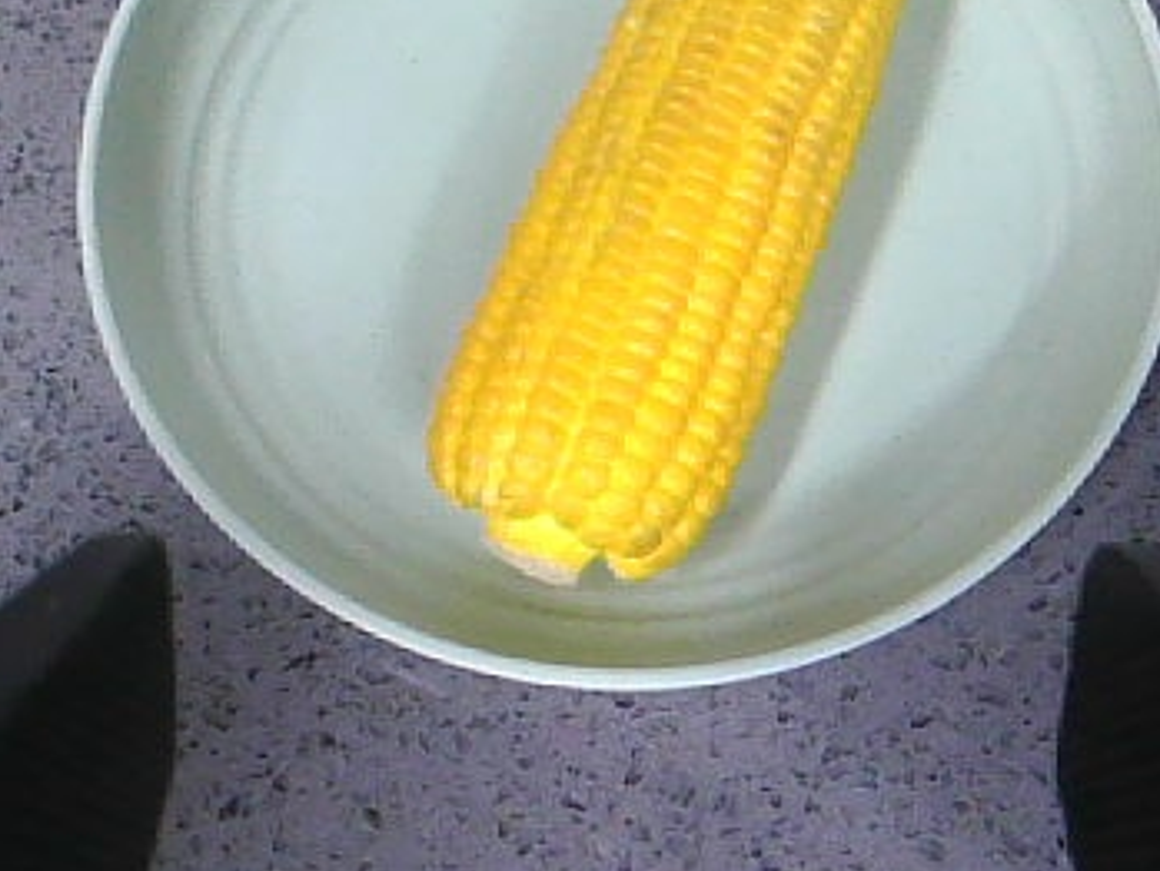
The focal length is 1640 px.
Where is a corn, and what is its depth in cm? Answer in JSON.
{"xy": [616, 360], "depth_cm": 25.4}
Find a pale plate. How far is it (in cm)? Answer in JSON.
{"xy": [357, 34], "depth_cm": 32.3}
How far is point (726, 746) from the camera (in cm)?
28.0
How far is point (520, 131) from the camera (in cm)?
31.7
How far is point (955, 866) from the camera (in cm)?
27.3
